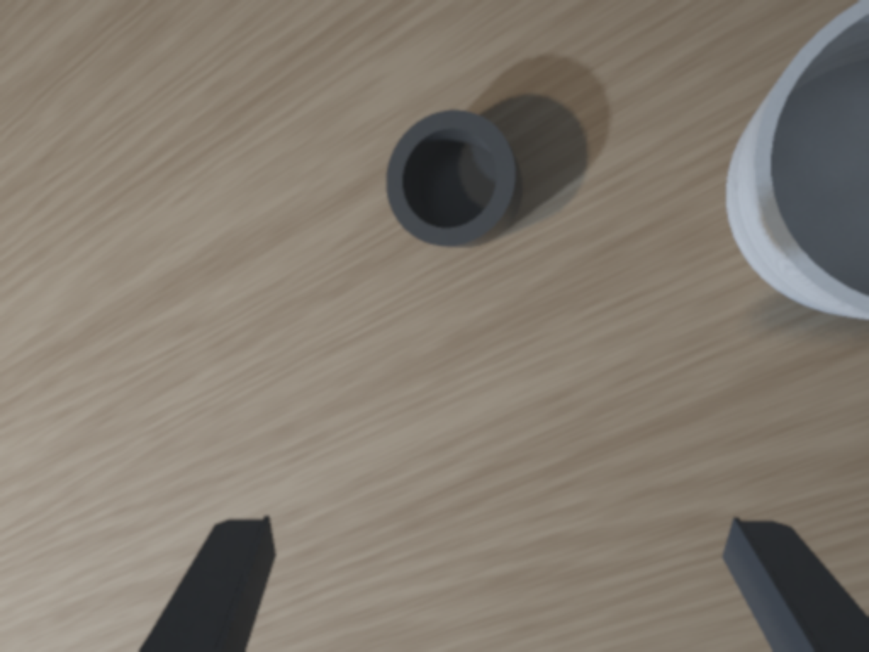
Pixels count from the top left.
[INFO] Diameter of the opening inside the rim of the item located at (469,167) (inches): 0.9
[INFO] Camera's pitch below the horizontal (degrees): 72
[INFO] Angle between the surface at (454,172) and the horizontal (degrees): 0
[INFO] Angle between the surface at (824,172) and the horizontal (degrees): 0
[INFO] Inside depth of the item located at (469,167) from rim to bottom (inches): 0.5
